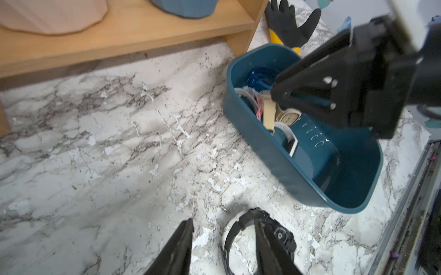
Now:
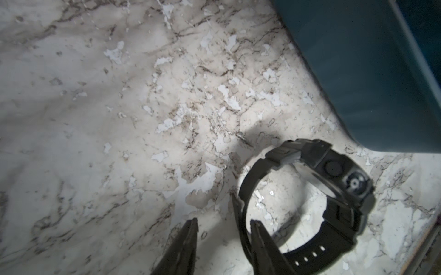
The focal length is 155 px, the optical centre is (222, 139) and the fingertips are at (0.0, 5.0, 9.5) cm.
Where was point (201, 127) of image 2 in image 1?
[199, 205]
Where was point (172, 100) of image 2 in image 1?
[183, 191]
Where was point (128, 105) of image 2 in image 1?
[160, 198]
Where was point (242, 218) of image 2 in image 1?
[227, 262]
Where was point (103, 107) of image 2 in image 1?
[147, 201]
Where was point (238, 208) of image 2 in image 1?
[224, 256]
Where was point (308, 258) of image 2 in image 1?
out of view
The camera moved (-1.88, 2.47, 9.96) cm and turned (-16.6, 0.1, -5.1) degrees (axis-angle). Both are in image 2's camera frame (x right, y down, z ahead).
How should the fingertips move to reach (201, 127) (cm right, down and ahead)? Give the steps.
Match in image 1: (199, 205)
Lens distortion: small, but non-square pixels can throw off triangulation
Depth by eye: about 11.1 cm
Right of the camera = (x - centre x) * depth / focal length = (201 - 222) * 11.1 / 155 = -1.5 cm
Down from the camera = (y - centre y) * depth / focal length = (127 - 139) * 11.1 / 155 = -0.9 cm
From the fingertips = (right, down, depth) - fingertips = (-1.5, -0.9, 11.1) - (0.0, 5.0, 9.5) = (-1.5, -5.9, 1.6) cm
If I closed now, would that point be between the fingertips? no
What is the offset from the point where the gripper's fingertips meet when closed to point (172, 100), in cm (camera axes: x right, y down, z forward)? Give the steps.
Match in image 1: (183, 191)
Lens distortion: small, but non-square pixels can throw off triangulation
Depth by eye: about 10.8 cm
Right of the camera = (x - centre x) * depth / focal length = (172 - 222) * 10.8 / 155 = -3.5 cm
Down from the camera = (y - centre y) * depth / focal length = (100 - 139) * 10.8 / 155 = -2.7 cm
From the fingertips = (right, down, depth) - fingertips = (-3.5, -2.7, 10.8) - (0.0, 5.0, 9.5) = (-3.5, -7.7, 1.3) cm
If I closed now, would that point be between the fingertips? no
